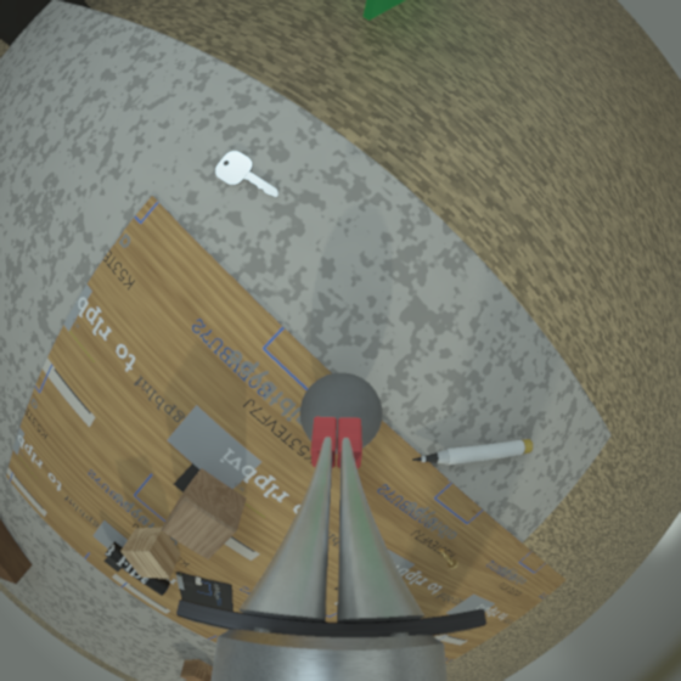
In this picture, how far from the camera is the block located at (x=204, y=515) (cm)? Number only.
16.0
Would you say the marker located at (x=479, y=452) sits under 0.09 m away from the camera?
no
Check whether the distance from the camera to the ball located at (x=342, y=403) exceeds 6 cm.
yes
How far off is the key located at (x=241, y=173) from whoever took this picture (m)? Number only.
0.168
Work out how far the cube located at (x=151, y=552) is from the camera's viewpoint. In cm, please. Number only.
17.1
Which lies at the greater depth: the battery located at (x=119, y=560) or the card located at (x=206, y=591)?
card
